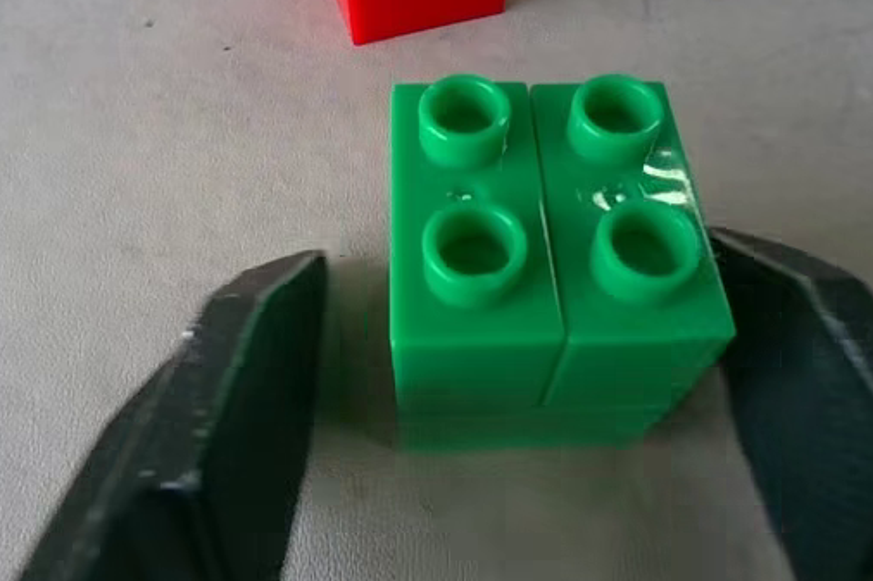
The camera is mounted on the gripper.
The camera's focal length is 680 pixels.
- The green brick located at 475,316: how wide in cm?
- 1.7 centimetres.
- The green brick located at 475,316, length end to end in cm?
- 4.2 centimetres.
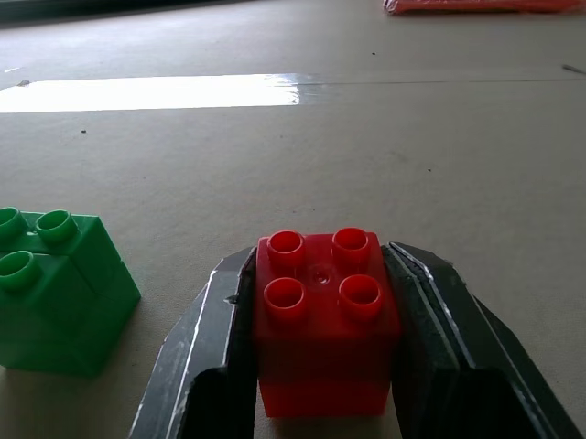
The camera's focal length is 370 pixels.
- The red cube located at 328,329: how wide in cm?
- 2.8 centimetres.
- The red cube located at 328,329, length end to end in cm?
- 4.3 centimetres.
